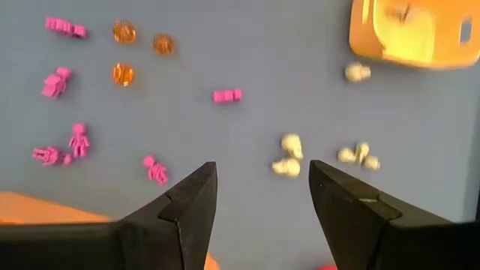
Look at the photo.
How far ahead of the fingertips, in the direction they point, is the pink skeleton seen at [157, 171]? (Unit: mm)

139

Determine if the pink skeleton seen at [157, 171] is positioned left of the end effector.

Yes

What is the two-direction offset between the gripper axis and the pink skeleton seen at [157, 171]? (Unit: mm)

99 to the left, then 76 down

